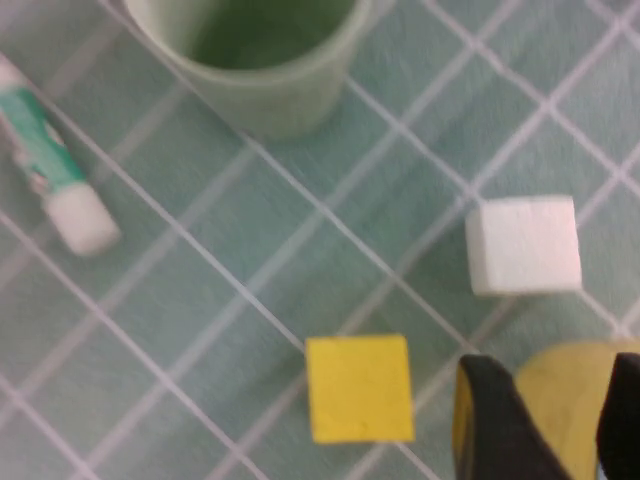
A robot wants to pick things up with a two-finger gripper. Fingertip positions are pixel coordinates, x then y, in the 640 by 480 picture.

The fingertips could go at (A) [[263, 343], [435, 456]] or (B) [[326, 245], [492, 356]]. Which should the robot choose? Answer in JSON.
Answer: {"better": "A", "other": "slips"}

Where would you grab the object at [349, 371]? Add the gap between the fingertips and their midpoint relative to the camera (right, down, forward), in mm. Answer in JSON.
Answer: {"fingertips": [[284, 386], [427, 382]], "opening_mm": 61, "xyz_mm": [15, 59, 260]}

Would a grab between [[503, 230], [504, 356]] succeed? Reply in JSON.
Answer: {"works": false, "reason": "finger_hits_object"}

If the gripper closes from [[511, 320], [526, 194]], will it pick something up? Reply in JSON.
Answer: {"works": true}

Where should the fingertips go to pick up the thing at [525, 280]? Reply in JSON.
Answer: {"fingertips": [[425, 294], [597, 221]]}

